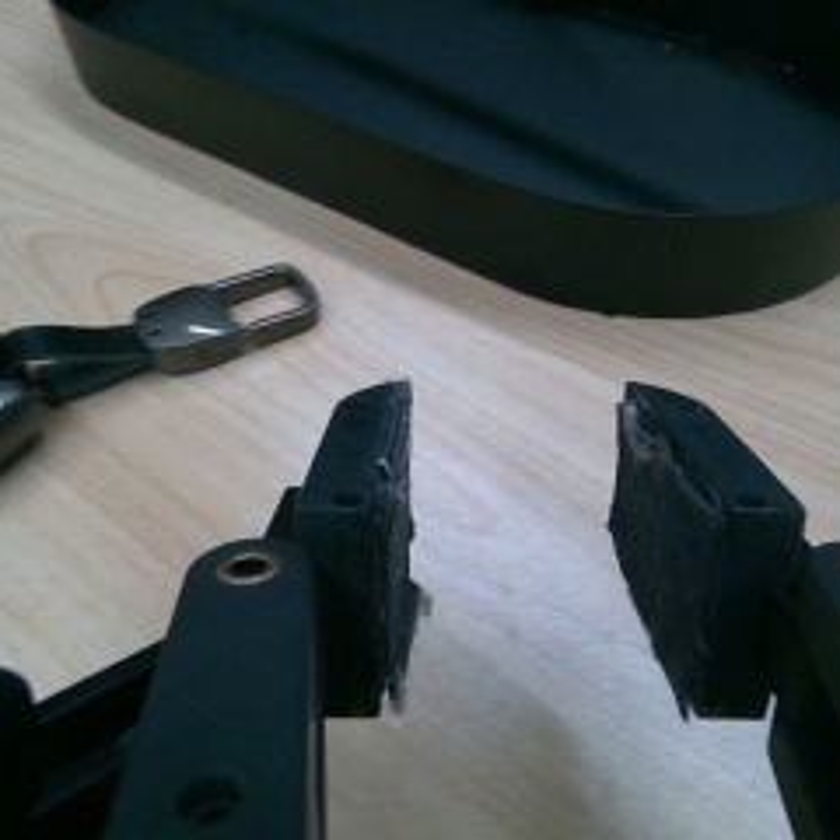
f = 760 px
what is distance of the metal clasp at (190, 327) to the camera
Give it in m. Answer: Approx. 0.172 m
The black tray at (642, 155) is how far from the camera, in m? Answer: Approx. 0.227 m
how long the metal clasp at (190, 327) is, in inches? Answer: Approx. 1.6 in
